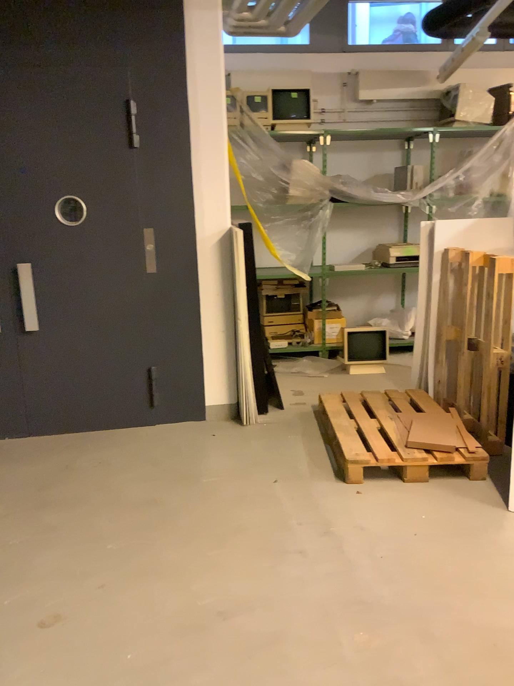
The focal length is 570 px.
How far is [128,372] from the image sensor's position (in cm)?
407

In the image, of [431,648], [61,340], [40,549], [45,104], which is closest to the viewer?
[431,648]

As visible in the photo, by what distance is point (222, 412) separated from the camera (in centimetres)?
429

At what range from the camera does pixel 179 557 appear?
8.44 ft

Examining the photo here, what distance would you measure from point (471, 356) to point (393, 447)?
90 cm

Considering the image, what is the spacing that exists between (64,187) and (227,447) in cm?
201

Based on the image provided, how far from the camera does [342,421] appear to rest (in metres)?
3.71

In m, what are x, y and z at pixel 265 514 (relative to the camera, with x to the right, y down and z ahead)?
(0.05, 0.91, 2.91)

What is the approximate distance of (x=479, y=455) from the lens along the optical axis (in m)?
3.24

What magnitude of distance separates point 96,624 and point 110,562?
39cm

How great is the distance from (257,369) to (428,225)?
65.0 inches

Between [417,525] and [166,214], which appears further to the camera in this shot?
[166,214]

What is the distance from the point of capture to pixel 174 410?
13.7 feet

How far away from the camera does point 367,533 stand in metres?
2.70

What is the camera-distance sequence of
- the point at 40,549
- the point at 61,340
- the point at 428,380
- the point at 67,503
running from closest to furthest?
the point at 40,549 → the point at 67,503 → the point at 61,340 → the point at 428,380

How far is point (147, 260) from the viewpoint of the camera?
3.92m

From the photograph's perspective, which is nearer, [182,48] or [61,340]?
[182,48]

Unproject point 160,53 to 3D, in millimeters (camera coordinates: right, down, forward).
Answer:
(-608, -1798, 3639)

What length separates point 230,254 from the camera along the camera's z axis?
400cm

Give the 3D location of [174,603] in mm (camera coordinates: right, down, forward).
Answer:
(-327, 1067, 2275)

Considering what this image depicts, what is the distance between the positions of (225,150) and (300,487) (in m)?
2.26

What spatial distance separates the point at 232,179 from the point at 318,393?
1723 millimetres

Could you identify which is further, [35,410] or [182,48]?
[35,410]
